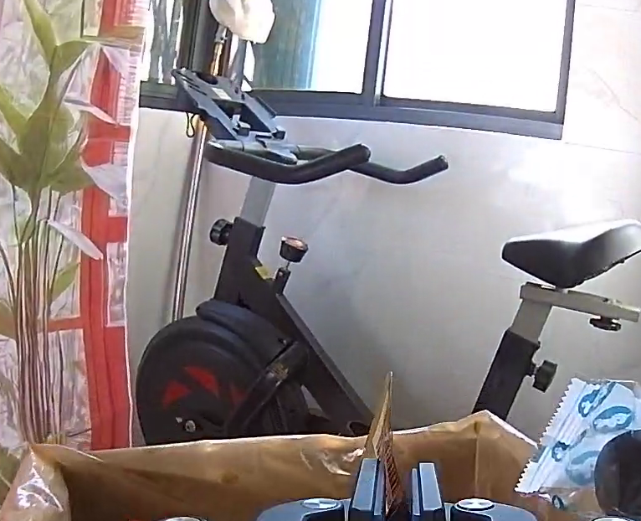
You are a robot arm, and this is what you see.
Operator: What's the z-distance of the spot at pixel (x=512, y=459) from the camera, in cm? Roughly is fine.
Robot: Approximately 36 cm.
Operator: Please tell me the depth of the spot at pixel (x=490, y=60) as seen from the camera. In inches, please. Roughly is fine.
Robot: Roughly 55 in.
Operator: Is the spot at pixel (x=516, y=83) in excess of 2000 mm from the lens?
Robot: no
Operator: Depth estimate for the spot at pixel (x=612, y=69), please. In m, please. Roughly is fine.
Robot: I'd estimate 1.13 m.
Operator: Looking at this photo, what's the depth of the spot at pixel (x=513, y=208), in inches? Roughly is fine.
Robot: 49 in from the camera.
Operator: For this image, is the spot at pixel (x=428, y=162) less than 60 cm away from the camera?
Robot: no
